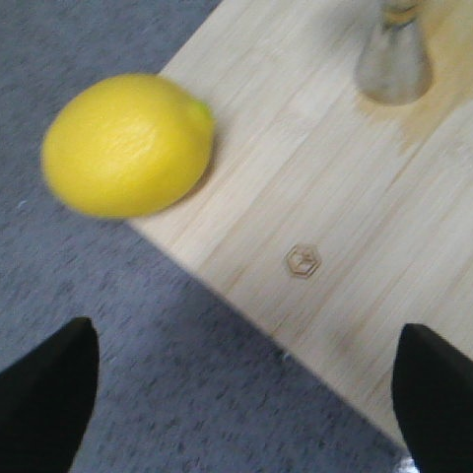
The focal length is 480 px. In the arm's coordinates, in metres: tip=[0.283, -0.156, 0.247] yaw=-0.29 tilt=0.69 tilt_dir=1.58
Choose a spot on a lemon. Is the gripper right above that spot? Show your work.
Lemon: at (127, 143)
Going straight down, the gripper lands at: (301, 362)
Gap right in the image ≈ -0.068 m
Gap up in the image ≈ 0.087 m
Image right, in the arm's axes = (cos(yaw), sin(yaw)) = (cos(-0.29), sin(-0.29)) = (0.958, -0.286)
Image up, in the arm's axes = (-sin(yaw), cos(yaw)) = (0.286, 0.958)
Move = gap right × image right + gap up × image up = -0.068 × (0.958, -0.286) + 0.087 × (0.286, 0.958) = (-0.040, 0.103) m
New position = tip + move = (0.283, -0.156) + (-0.040, 0.103) = (0.243, -0.053) m
Distance to move = √((-0.040)² + 0.103²) = 0.110 m
Lined up (within 0.02 m)? 0.110 ≥ 0.02, so no
